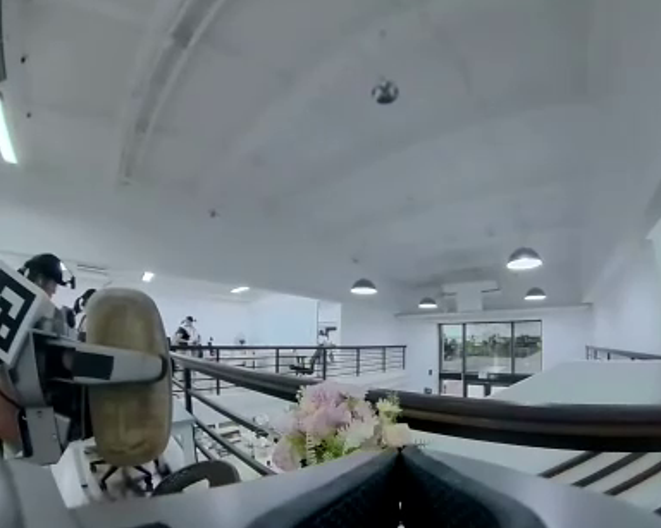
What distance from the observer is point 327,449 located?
27.9 centimetres

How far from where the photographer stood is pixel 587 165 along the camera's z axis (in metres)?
2.354

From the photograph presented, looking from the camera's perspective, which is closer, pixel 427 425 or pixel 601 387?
pixel 427 425

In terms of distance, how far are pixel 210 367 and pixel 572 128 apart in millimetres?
3932

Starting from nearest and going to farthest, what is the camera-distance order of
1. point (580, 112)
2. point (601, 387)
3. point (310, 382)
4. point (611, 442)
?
point (611, 442), point (310, 382), point (601, 387), point (580, 112)

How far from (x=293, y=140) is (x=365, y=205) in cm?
166.4

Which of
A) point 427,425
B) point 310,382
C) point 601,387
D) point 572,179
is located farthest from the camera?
point 572,179

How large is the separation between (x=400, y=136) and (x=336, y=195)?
1.539 metres

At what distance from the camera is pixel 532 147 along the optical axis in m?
2.521

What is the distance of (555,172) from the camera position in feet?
8.862

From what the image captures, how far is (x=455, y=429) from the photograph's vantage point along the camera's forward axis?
0.388 meters

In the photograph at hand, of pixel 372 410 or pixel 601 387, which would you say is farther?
pixel 601 387

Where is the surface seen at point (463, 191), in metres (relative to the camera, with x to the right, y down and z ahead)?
(1.956, -1.183, 3.649)

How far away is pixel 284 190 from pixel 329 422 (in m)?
4.268

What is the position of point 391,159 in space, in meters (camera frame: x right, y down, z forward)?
(0.748, -1.411, 3.382)

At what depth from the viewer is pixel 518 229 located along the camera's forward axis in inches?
159.30

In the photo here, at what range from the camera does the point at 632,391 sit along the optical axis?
0.771 metres

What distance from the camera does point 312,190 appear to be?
13.897 feet

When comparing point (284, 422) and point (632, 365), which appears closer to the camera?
point (284, 422)

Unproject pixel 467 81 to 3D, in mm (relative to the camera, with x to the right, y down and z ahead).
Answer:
(1164, -1824, 2109)

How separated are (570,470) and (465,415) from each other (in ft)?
5.339

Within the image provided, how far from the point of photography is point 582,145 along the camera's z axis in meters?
2.163

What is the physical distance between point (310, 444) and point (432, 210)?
448.9 cm
